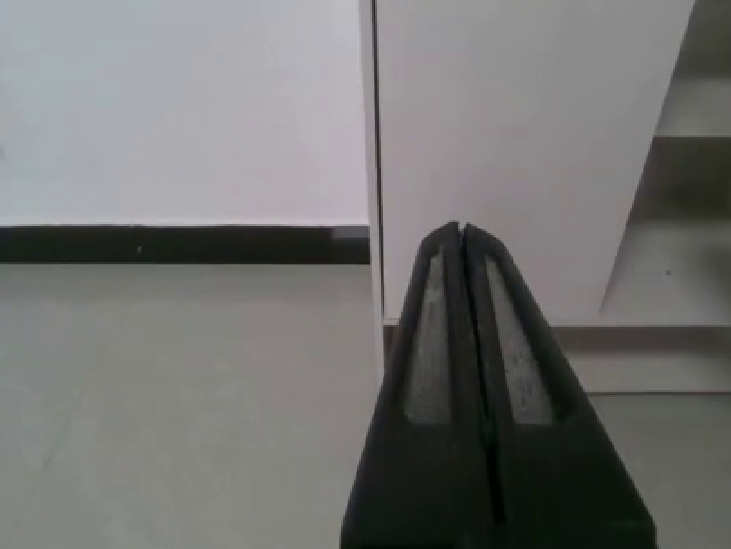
Checking: how far is the spot at pixel [369, 2] from the cabinet at pixel [562, 118]? Answer in centimetres. 16.8 centimetres
closest to cam between the cabinet at pixel [562, 118] and the spot at pixel [60, 493]? the cabinet at pixel [562, 118]
Is the spot at pixel [531, 94] less than 50 centimetres from the camera? yep
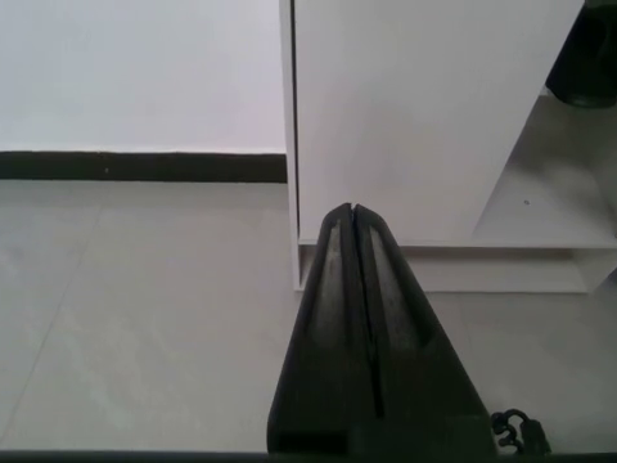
Checking: how far is the slippers at pixel [611, 58] from the spot at pixel [269, 386]? Answer in centimetres. 52.8 centimetres
closest to cam between the slippers at pixel [611, 58] and the spot at pixel [582, 277]? the slippers at pixel [611, 58]
Is the spot at pixel [612, 117] less than 40 centimetres from the camera? nope
